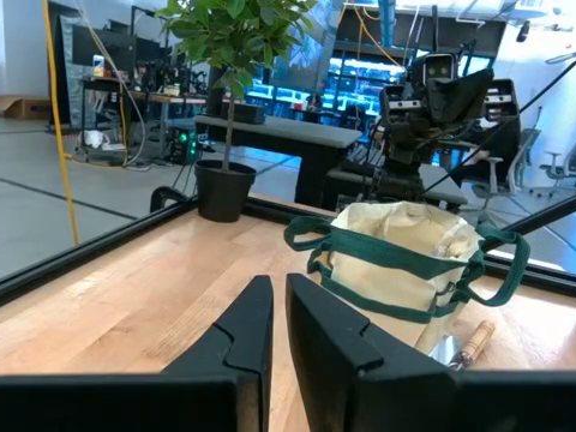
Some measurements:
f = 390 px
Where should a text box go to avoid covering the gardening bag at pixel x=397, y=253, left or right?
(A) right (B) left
B
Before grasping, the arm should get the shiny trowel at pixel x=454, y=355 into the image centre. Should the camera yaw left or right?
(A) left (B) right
B
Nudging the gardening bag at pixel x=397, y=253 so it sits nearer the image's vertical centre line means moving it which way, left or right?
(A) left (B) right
A
